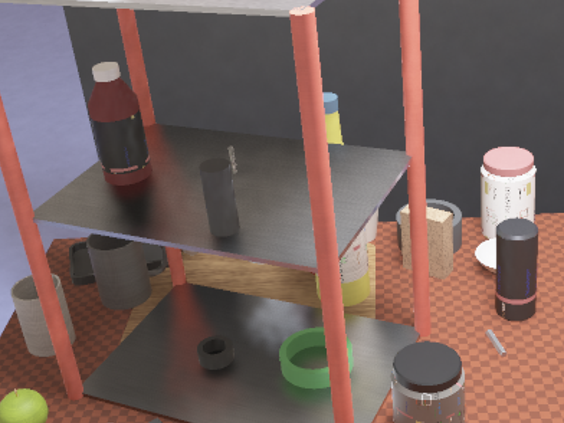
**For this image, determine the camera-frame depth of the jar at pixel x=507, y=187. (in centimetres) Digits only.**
133.9

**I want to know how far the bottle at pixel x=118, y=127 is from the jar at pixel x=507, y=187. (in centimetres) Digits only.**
58.0

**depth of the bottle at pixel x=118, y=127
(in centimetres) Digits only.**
107.3

